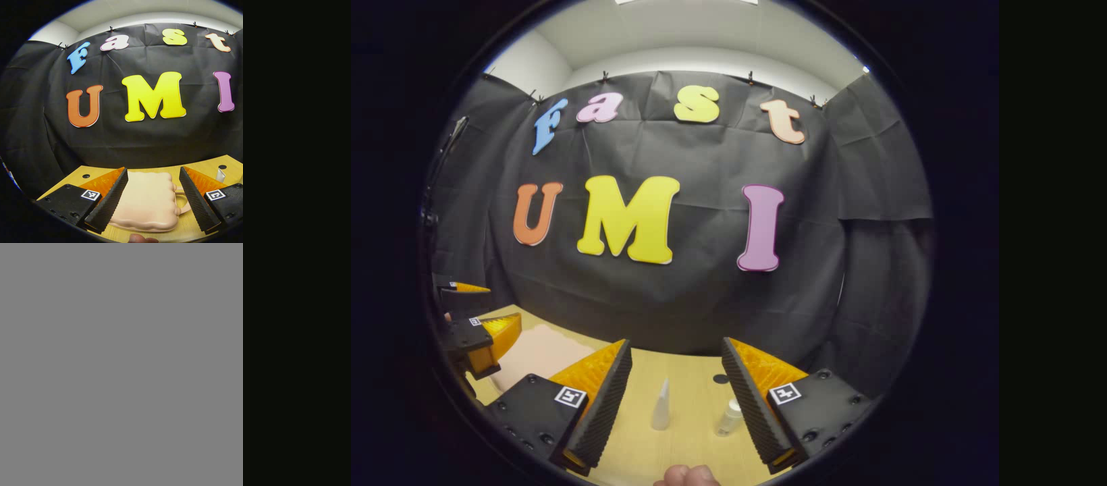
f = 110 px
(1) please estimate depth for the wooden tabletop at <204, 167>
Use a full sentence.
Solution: The range from the camera to the wooden tabletop at <204, 167> is 0.392 m.
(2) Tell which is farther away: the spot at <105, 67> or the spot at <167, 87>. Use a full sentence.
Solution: Between the spot at <167, 87> and the spot at <105, 67>, the one that lies farther from the camera is the spot at <105, 67>.
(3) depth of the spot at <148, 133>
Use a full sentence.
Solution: The z-distance from the camera to the spot at <148, 133> is 0.556 m.
